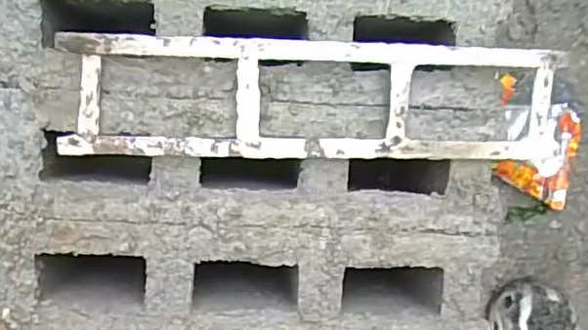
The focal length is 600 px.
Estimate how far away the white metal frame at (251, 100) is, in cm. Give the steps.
Opposite edges: (79, 94), (550, 100)
Actual size ≈ 35.4 cm
Size in pixels = √((550 − 79)² + (100 − 94)²) = 471 px
Depth = focal length × actual size / size in pixels = 600 × 35.4 / 471 = 45.1 cm
